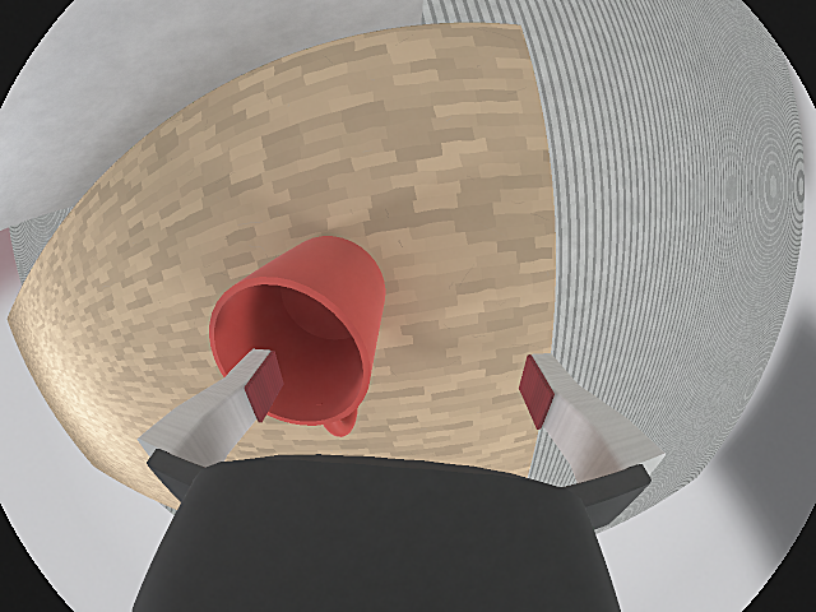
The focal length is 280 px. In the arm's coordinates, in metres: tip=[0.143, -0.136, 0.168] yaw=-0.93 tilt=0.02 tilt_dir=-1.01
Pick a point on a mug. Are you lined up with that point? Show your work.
Mug: pixel (307, 329)
Spot straight below the gripper: (403, 281)
Error right in the picture ~ -0.069 m
Error up in the picture ~ -0.034 m
Picture right, in the arm's axes = (cos(yaw), sin(yaw)) = (cos(-0.93), sin(-0.93)) = (0.598, -0.802)
Picture up, in the arm's axes = (-sin(yaw), cos(yaw)) = (0.802, 0.598)
Move = error right * picture right + error up * picture up = -0.069 * (0.598, -0.802) + (-0.034) * (0.802, 0.598) = (-0.069, 0.035) m
Goal = tip + move = (0.143, -0.136) + (-0.069, 0.035) = (0.074, -0.101) m
Length of the move = sqrt((-0.069)**2 + 0.035**2) = 0.077 m
Lined up (within 0.02 m)? 0.077 >= 0.02, so no
